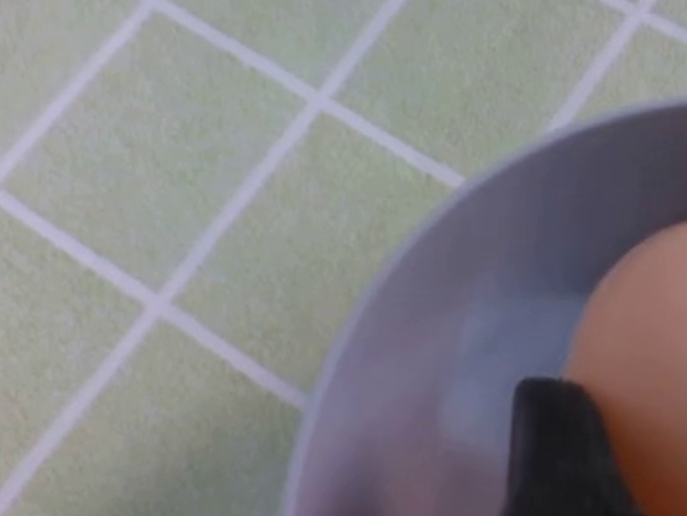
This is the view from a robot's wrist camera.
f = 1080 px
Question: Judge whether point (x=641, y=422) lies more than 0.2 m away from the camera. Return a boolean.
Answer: false

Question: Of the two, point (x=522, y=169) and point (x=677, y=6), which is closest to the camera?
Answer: point (x=522, y=169)

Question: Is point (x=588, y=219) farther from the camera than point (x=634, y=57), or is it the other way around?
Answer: point (x=634, y=57)

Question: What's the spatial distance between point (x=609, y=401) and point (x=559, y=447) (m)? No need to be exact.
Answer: 0.02

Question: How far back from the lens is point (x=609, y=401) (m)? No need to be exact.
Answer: 0.12

